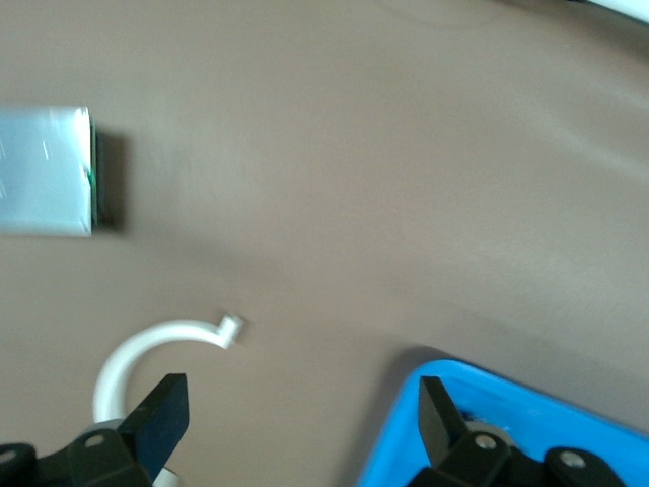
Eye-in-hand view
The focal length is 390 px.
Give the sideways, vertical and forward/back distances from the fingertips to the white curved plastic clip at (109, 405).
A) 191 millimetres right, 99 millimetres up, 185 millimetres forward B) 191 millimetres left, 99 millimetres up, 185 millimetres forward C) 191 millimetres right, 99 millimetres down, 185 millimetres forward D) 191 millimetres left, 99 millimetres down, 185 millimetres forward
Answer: D) 191 millimetres left, 99 millimetres down, 185 millimetres forward
